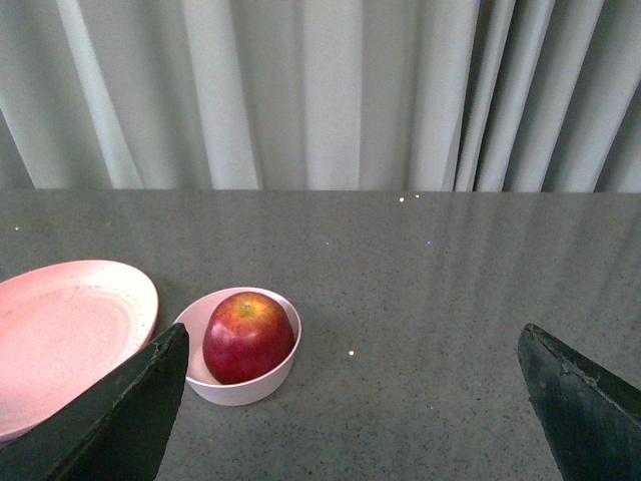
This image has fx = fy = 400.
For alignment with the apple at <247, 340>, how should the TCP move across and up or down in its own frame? left 7.0 centimeters, down 16.7 centimeters
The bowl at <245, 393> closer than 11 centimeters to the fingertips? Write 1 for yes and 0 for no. 0
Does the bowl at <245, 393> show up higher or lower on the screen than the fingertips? lower
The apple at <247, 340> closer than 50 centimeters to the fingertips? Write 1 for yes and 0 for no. 1
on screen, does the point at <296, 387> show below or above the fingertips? below
